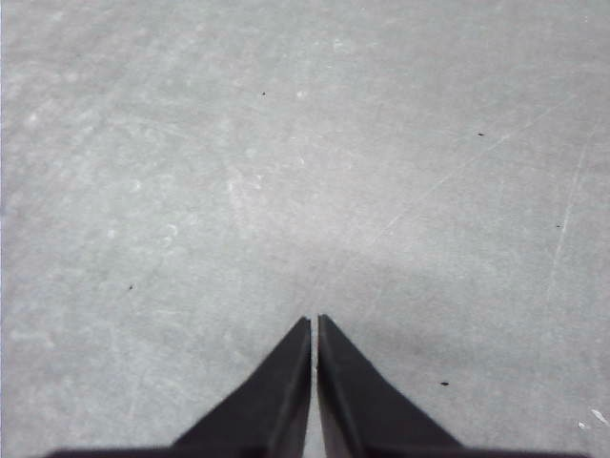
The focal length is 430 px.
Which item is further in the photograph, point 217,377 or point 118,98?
point 118,98

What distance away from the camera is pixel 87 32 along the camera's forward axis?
1.690ft

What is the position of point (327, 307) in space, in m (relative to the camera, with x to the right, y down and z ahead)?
(0.011, 0.062, 0.335)

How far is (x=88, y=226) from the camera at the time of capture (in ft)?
1.227

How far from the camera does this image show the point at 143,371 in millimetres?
311

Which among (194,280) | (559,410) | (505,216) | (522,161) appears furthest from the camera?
(522,161)

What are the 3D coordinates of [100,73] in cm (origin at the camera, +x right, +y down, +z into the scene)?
(-23.4, -16.9, 47.7)

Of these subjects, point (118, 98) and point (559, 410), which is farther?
point (118, 98)

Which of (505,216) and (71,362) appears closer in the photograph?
(71,362)

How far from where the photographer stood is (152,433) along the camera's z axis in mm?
290

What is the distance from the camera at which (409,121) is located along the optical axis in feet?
1.432

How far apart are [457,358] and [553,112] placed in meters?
0.285

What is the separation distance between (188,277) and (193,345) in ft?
0.187

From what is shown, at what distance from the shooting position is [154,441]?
11.33 inches

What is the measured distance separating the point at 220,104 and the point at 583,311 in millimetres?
379

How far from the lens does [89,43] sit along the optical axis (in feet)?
1.654

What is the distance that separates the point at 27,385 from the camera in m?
0.307

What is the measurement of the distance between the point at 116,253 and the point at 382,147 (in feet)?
0.849

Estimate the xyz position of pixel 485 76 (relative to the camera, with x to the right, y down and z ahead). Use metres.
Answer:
(0.187, -0.164, 0.470)

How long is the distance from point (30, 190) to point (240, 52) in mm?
260

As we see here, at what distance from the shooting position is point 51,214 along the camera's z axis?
0.381 m

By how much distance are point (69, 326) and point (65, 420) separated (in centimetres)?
6.7

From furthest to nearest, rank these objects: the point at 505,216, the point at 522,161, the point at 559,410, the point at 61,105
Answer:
the point at 61,105 > the point at 522,161 > the point at 505,216 > the point at 559,410
